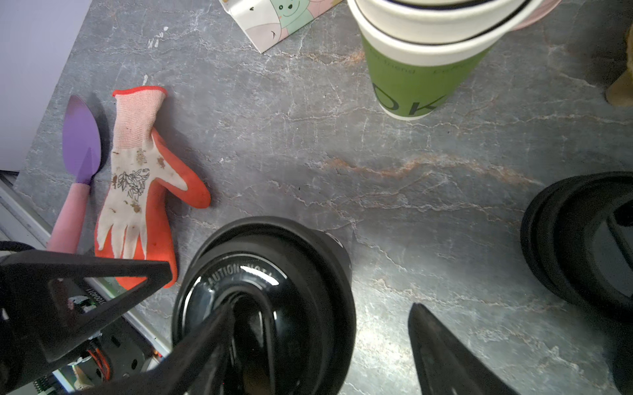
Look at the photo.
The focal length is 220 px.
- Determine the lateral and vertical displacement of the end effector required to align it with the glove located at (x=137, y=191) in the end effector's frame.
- left by 20.2 cm and down by 2.2 cm
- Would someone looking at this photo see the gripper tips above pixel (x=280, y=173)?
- no
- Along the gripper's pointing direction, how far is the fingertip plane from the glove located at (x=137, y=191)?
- 15.6 cm
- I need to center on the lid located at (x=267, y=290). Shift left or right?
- left
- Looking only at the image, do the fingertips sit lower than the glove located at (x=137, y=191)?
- yes
